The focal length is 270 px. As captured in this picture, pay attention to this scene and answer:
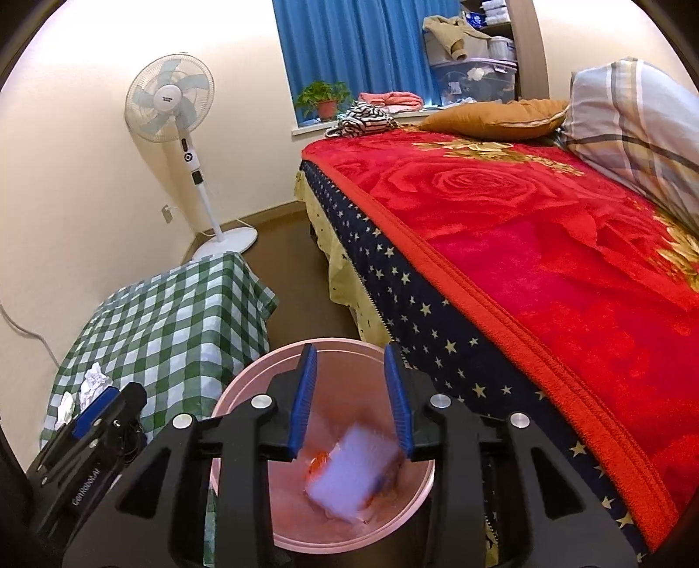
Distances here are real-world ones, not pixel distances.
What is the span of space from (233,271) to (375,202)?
0.332 metres

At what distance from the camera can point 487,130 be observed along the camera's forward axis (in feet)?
1.752

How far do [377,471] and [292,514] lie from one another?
0.154m

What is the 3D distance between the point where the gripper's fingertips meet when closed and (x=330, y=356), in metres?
0.213

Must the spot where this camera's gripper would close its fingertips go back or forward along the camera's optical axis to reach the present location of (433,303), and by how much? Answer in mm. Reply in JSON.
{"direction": "forward", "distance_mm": 73}

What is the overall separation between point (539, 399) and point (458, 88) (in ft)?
7.787

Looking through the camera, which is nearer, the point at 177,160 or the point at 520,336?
the point at 520,336

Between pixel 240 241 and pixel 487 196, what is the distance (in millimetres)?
1275

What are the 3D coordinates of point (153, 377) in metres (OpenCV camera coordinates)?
(-0.287, 0.132, 0.302)

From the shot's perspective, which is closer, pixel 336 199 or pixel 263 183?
pixel 336 199

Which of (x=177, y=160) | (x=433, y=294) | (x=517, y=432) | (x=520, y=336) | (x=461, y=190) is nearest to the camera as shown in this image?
(x=517, y=432)

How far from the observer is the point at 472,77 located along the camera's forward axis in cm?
139.6

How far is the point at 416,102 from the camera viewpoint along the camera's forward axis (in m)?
1.380

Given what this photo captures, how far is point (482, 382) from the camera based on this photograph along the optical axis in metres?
0.149

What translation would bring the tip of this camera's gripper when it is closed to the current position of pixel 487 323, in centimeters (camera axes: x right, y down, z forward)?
(8.6, -1.4, 2.3)

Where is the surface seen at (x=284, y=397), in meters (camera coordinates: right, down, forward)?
(-0.022, 0.037, 0.083)

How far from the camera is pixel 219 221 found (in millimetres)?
1451

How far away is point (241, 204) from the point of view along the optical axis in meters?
1.451

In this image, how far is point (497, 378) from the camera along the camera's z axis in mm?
137

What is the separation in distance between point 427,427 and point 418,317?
161 millimetres

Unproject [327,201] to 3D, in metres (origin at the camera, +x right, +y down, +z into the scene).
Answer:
(-0.042, -0.172, 0.520)

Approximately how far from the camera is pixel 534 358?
0.119 meters

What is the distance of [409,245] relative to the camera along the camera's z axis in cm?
24.2

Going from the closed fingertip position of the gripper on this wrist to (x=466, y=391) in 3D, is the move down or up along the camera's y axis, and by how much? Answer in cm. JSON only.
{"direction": "down", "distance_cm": 3.7}

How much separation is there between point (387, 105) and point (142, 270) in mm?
1602

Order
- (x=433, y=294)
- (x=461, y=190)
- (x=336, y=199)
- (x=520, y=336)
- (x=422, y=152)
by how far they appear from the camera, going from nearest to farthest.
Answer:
(x=520, y=336)
(x=433, y=294)
(x=461, y=190)
(x=336, y=199)
(x=422, y=152)

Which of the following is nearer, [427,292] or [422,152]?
[427,292]
